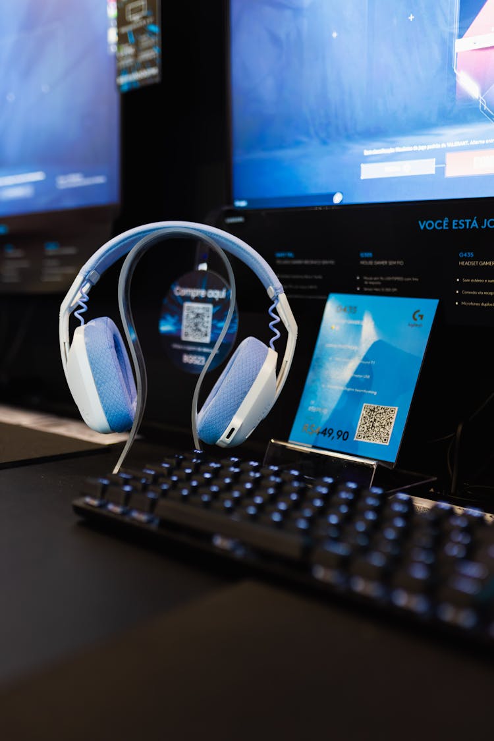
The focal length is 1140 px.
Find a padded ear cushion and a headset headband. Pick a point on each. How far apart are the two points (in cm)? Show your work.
Padded ear cushion: pixel (110, 373), depth ≈ 87.8 cm
Headset headband: pixel (176, 230), depth ≈ 88.2 cm
Offset across the image ≈ 12.1 cm
Depth offset = 88.2 − 87.8 = 0.4 cm
Total distance = √(offset across the image² + depth offset²) = √(12.1² + 0.4²) = 12.1 cm
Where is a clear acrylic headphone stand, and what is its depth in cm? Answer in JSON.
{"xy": [132, 332], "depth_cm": 89.5}
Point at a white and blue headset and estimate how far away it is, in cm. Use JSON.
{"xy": [114, 367], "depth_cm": 88.0}
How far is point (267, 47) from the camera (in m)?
1.006
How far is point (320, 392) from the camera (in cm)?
95.1
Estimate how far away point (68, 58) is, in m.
1.233
